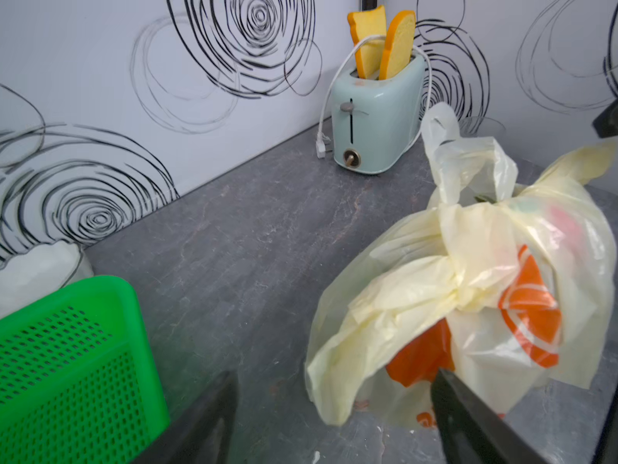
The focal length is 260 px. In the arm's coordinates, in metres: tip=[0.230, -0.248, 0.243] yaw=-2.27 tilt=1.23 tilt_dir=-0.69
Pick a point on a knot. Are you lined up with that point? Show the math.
Knot: pixel (464, 291)
Spot straight below the gripper: (342, 455)
Offset right in the image ≈ 0.057 m
Offset up in the image ≈ 0.031 m
Image right, in the arm's axes = (cos(yaw), sin(yaw)) = (cos(-2.27), sin(-2.27)) = (-0.644, -0.765)
Image up, in the arm's axes = (-sin(yaw), cos(yaw)) = (0.765, -0.644)
Move = offset right × image right + offset up × image up = 0.057 × (-0.644, -0.765) + 0.031 × (0.765, -0.644) = (-0.013, -0.064) m
Target = tip + move = (0.230, -0.248) + (-0.013, -0.064) = (0.217, -0.312) m
Distance to move = √((-0.013)² + (-0.064)²) = 0.065 m
Lined up (within 0.02 m)? 0.065 ≥ 0.02, so no
